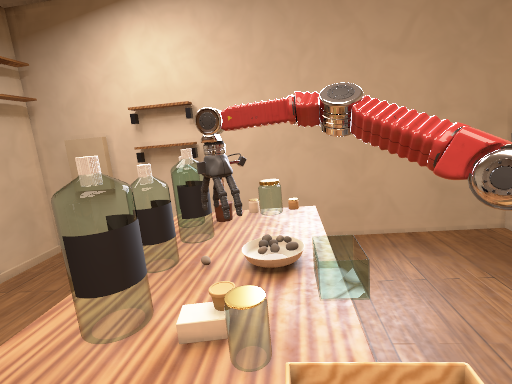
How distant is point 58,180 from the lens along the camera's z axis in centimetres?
386.2

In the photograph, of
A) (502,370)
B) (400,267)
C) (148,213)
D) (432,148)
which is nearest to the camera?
(432,148)

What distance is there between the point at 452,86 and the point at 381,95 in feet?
2.407

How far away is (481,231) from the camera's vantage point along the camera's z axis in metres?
3.339

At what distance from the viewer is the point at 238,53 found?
3.320 meters

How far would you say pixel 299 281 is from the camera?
1.031m

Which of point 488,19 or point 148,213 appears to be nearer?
point 148,213

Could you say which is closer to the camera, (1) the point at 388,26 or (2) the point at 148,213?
(2) the point at 148,213

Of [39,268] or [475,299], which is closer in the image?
[475,299]

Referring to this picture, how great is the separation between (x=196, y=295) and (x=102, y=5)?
3.779 meters

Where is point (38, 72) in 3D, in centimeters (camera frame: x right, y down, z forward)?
(-267.1, -146.7, 360.5)

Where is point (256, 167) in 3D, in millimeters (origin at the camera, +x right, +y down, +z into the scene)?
(6, -297, 3553)

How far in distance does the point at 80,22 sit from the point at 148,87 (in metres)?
1.069

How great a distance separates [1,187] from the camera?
3.316m

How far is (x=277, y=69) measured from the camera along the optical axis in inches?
130.30

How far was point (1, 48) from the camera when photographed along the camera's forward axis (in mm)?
3428

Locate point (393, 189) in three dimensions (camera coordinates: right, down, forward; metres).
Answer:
(1.609, -0.029, 3.435)

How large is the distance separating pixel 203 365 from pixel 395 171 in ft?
10.757

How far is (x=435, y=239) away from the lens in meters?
3.233

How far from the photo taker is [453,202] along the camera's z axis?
11.133 feet

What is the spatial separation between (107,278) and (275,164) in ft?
9.459

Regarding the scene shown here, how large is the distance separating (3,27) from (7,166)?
165.4 cm

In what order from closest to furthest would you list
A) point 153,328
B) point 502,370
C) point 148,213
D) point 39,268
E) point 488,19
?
point 153,328 → point 148,213 → point 502,370 → point 488,19 → point 39,268
